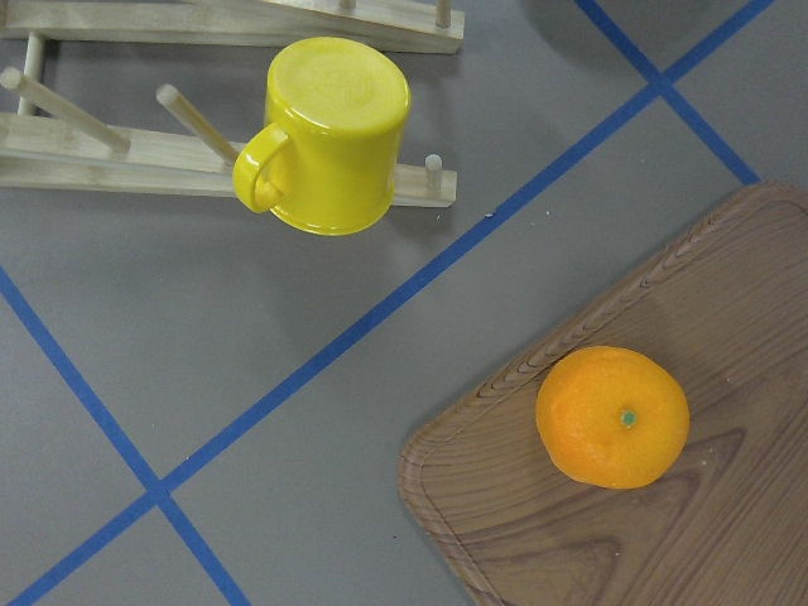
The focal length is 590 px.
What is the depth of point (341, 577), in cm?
34.6
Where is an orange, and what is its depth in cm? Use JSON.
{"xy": [612, 413], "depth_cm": 28.3}
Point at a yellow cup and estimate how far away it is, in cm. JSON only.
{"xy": [318, 169], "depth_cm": 26.9}
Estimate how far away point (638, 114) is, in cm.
36.5
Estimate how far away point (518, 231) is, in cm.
36.1
